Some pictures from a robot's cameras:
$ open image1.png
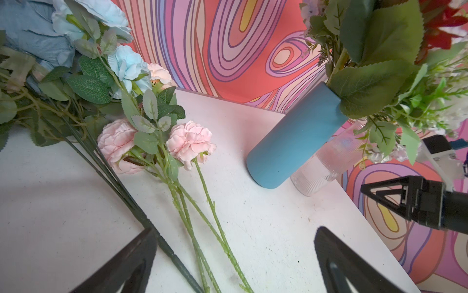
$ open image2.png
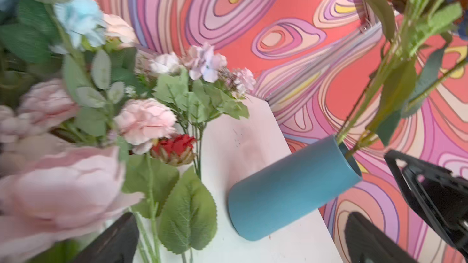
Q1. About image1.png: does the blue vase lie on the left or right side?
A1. right

